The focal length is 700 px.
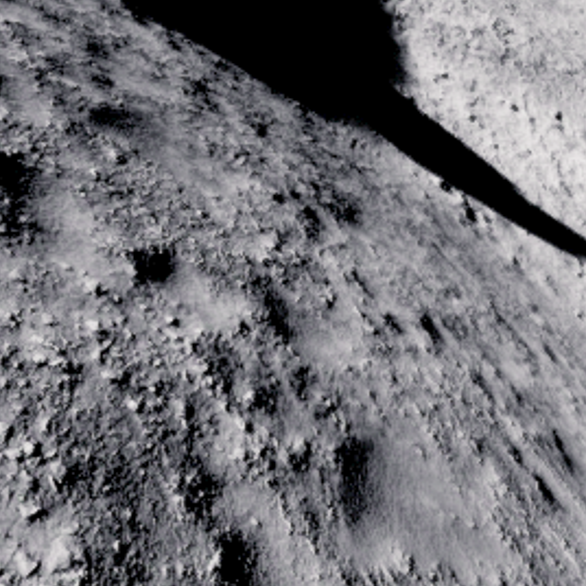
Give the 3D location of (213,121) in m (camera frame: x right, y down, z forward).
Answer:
(-1.01, -2.22, 9.07)

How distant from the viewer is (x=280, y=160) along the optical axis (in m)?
9.82

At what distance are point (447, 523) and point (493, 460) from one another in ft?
5.33

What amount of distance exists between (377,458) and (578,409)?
19.1ft

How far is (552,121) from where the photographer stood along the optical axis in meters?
30.8

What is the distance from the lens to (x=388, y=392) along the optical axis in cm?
576

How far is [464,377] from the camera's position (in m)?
7.44

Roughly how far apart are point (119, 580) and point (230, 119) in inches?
312

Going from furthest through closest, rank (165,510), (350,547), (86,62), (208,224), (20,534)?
(86,62) → (208,224) → (350,547) → (165,510) → (20,534)

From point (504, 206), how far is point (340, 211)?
11546 millimetres

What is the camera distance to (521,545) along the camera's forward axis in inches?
201

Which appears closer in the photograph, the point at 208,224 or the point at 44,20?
the point at 208,224

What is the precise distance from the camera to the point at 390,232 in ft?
35.4

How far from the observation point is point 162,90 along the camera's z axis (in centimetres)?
858

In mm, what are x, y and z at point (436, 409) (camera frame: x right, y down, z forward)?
(1283, 1031, 6155)

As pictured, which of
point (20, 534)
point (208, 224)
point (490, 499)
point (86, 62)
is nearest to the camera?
point (20, 534)

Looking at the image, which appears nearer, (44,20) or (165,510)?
(165,510)

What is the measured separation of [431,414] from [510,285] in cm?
846

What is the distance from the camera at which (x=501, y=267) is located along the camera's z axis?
1469 centimetres

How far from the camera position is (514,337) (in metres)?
10.5

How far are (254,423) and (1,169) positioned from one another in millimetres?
2214

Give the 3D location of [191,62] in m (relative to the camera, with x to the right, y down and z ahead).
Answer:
(-1.53, -3.55, 10.77)

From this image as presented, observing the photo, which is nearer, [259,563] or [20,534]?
[20,534]
